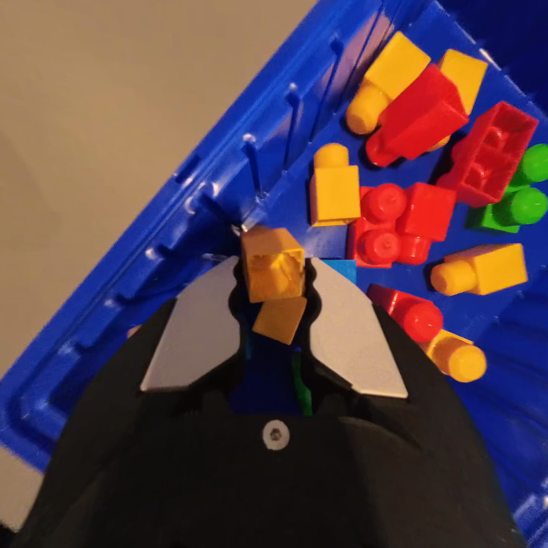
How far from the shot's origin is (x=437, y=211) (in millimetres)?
171

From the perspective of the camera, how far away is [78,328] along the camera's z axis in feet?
0.359

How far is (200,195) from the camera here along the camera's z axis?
109 mm

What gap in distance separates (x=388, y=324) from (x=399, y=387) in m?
0.025

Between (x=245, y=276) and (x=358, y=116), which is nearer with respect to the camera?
(x=245, y=276)

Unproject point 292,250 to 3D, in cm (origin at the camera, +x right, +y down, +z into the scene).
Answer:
(1.0, -1.2, 12.2)

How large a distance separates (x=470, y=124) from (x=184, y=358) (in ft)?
0.934

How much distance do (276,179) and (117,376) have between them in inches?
6.73

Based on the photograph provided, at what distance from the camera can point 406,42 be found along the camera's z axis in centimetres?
16.4

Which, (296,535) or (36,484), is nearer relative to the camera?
(296,535)

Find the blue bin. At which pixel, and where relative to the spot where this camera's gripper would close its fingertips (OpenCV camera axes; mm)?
(166, 243), offset (-53, -7, -33)

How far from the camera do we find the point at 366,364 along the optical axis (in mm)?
70

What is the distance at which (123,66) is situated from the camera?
190mm

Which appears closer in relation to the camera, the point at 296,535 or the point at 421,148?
the point at 296,535

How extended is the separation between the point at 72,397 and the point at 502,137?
340 millimetres

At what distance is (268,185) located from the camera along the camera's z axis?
183 millimetres

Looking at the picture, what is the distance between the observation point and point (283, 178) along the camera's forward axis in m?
0.198

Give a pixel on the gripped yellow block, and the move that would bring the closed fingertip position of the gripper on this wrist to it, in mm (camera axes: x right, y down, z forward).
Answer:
[274, 264], offset (0, 2, -8)

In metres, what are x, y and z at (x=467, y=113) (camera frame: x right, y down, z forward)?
(0.141, -0.117, 0.168)
